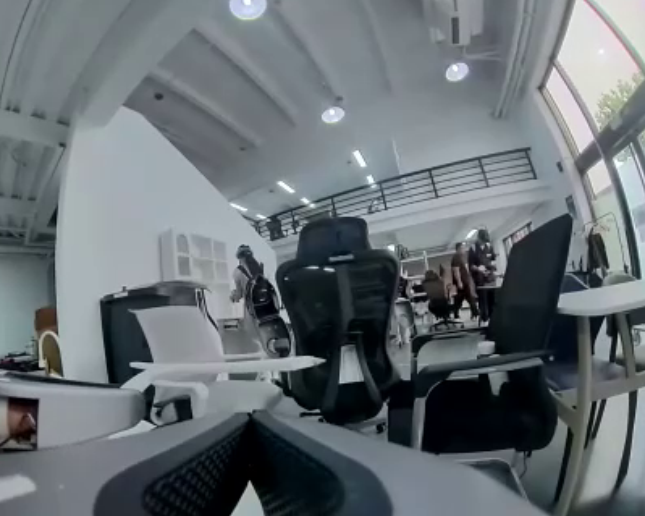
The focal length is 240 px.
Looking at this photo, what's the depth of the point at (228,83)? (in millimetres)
Its depth is about 4567 mm.
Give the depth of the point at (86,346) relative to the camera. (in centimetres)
Maybe 90.3 cm.
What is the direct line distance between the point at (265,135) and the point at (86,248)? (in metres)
Close to 6.121 m.
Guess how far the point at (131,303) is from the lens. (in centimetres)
I'd estimate 104.6 cm.
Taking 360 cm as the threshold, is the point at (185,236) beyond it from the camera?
nope
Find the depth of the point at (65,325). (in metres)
I'd say 0.820 m.
